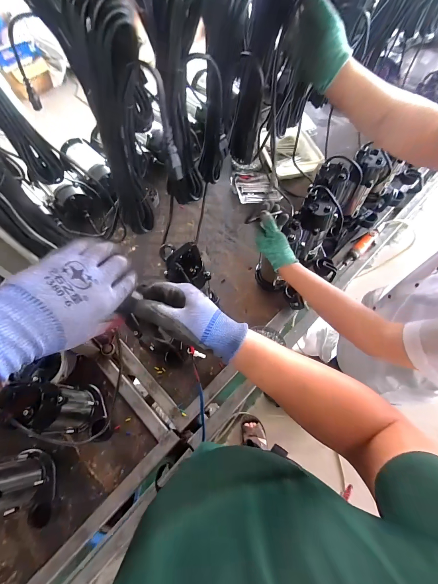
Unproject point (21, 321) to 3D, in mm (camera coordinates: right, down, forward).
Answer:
(-180, 27, 243)

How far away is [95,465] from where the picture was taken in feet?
2.222

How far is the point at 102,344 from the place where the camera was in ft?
2.609

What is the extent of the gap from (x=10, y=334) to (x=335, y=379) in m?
0.380

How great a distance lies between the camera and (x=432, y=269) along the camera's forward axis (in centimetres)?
56.4

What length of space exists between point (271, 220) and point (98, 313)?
40.3cm

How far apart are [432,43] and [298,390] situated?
2.149m

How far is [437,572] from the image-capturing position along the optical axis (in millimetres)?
184

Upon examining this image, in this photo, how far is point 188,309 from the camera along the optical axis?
343 millimetres

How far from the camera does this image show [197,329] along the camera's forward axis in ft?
1.110

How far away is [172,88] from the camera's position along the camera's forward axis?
0.395m

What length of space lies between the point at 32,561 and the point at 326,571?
29.02 inches

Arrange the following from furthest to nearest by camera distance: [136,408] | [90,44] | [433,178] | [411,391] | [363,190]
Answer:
[433,178], [363,190], [136,408], [411,391], [90,44]

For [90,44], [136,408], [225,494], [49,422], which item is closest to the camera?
[90,44]

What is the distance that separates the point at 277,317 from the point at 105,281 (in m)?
0.635

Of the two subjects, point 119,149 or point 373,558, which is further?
point 119,149

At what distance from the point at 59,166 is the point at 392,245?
2130 mm

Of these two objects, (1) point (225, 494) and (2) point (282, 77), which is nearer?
(1) point (225, 494)

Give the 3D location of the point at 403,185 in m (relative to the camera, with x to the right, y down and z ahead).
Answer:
(0.719, -0.412, 1.039)

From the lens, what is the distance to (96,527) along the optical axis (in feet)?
2.036

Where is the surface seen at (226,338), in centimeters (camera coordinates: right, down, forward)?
(1.0, 6.1, 35.0)

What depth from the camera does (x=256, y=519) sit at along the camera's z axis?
28.3 cm

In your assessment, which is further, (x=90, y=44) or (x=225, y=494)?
(x=225, y=494)
